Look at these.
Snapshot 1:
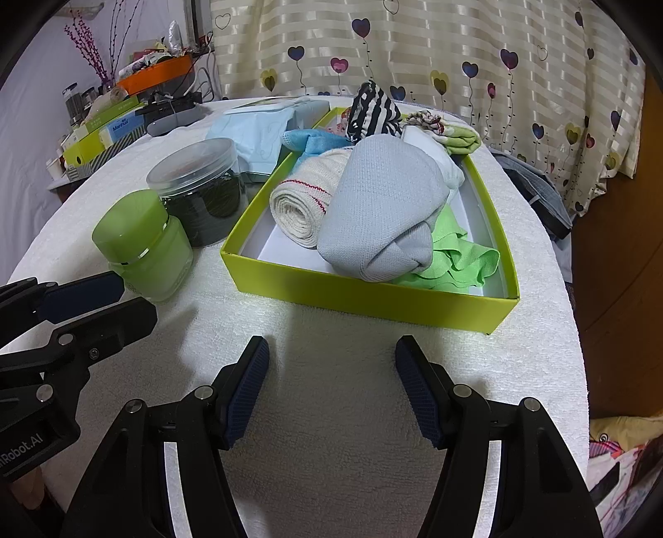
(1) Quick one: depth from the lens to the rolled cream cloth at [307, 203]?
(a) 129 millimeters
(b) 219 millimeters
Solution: (a) 129 millimeters
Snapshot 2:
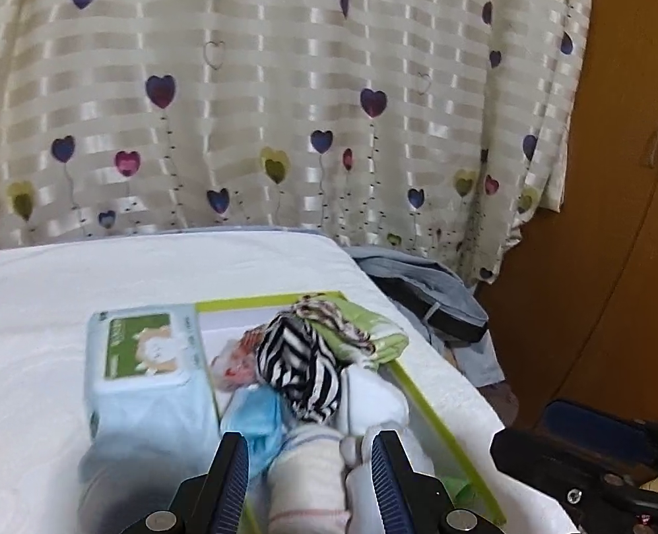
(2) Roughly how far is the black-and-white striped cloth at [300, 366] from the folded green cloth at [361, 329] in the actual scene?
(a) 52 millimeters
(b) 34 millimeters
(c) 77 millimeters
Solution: (c) 77 millimeters
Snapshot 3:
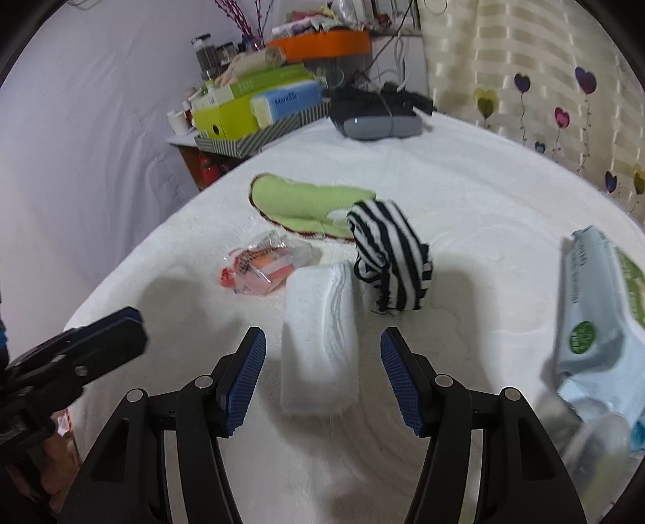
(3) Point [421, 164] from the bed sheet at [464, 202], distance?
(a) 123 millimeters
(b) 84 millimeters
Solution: (b) 84 millimeters
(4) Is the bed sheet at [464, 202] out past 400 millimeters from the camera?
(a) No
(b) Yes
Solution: (a) No
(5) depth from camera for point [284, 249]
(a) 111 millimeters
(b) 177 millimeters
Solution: (b) 177 millimeters
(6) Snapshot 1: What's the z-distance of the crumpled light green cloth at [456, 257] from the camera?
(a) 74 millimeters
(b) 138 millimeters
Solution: (b) 138 millimeters
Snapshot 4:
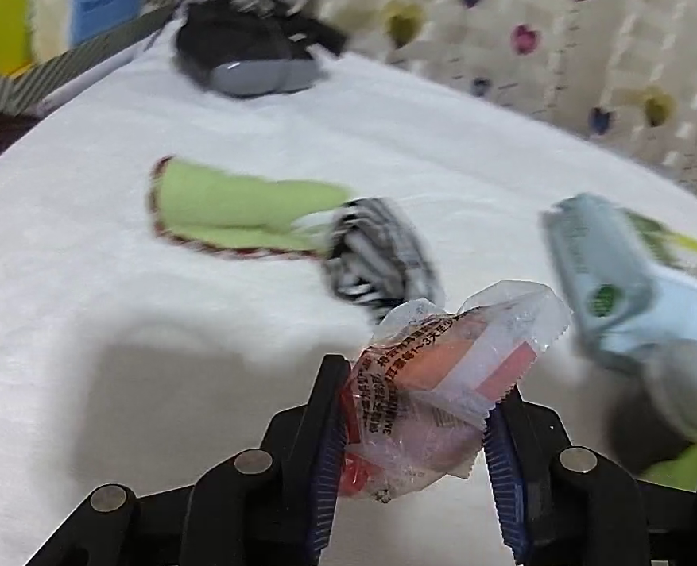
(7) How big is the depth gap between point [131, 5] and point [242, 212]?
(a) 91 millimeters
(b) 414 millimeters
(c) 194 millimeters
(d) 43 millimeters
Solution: (c) 194 millimeters
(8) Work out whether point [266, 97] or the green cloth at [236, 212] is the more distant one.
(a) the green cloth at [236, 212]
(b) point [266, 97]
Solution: (b) point [266, 97]
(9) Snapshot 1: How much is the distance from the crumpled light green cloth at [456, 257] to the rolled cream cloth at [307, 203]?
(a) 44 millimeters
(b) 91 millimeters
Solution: (b) 91 millimeters
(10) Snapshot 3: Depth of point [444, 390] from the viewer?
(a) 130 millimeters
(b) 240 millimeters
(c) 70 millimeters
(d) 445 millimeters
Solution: (c) 70 millimeters
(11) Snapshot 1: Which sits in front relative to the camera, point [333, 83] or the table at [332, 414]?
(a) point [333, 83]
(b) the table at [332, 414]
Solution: (b) the table at [332, 414]
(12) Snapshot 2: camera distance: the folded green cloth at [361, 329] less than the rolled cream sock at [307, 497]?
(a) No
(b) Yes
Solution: (a) No
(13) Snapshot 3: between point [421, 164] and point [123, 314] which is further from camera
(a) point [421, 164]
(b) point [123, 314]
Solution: (a) point [421, 164]
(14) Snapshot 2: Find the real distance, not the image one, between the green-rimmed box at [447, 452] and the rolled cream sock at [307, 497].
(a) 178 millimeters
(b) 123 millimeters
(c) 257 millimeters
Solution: (b) 123 millimeters
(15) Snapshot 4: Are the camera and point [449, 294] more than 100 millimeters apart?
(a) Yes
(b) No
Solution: (a) Yes
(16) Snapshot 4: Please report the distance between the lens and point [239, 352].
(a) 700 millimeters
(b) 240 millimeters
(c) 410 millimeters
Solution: (b) 240 millimeters
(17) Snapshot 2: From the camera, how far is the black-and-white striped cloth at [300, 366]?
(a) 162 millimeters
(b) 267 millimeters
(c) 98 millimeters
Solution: (b) 267 millimeters
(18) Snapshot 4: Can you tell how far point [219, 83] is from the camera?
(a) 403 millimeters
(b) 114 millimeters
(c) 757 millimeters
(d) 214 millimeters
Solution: (a) 403 millimeters
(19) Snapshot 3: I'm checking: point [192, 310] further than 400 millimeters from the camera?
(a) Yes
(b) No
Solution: (b) No
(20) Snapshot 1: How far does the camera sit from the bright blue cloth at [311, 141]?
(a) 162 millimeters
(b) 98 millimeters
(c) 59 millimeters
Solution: (a) 162 millimeters
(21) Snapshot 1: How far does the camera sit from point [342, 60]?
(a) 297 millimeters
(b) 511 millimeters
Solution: (b) 511 millimeters
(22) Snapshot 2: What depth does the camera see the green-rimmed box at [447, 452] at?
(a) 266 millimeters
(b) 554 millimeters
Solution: (a) 266 millimeters
